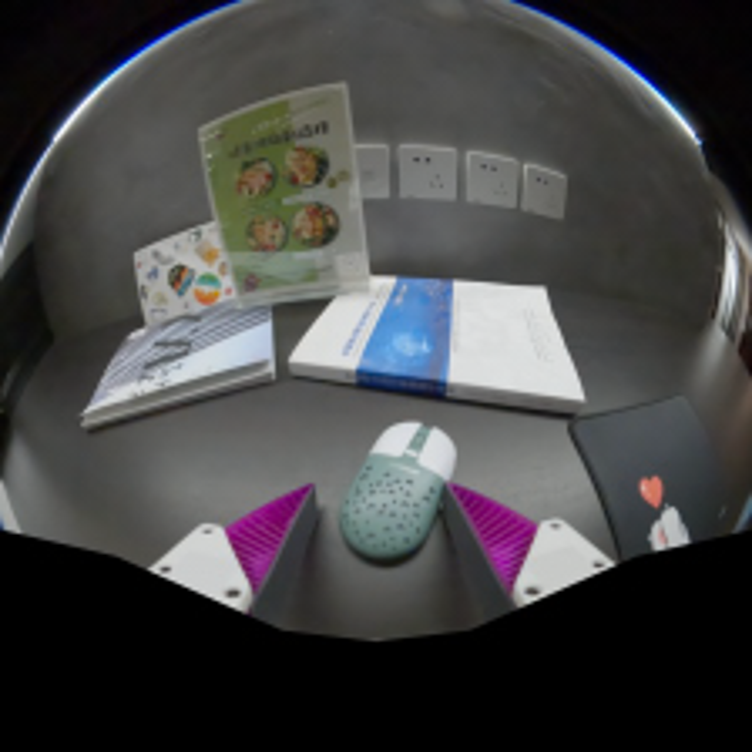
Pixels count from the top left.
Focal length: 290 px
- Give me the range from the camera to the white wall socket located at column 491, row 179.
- 35.5 cm
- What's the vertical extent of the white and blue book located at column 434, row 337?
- 3.7 cm
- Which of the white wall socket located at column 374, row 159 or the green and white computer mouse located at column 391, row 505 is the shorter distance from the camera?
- the green and white computer mouse
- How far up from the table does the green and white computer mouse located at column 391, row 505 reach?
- 4.8 cm
